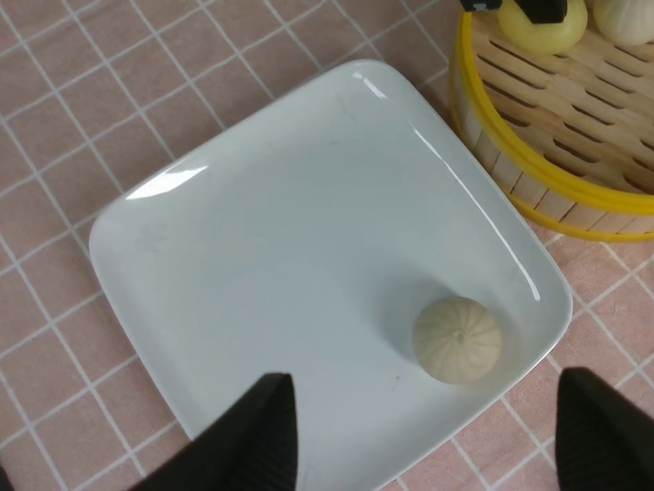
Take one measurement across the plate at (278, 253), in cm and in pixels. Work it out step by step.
Real size ≈ 25.0 cm
Edges: (166, 400), (488, 176)
Size in the image = √((488 − 166)² + (400 − 176)²) = 392 px
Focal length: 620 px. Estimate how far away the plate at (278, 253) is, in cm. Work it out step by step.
Depth = focal length × real size / size in the image = 620 × 25.0 / 392 = 39.5 cm
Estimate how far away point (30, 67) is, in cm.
45.6
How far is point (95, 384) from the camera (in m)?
0.389
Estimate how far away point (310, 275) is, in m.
0.409
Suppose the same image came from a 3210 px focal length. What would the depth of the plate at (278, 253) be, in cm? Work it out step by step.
Depth = focal length × real size / size in the image = 3210 × 25.0 / 392 = 204.7 cm
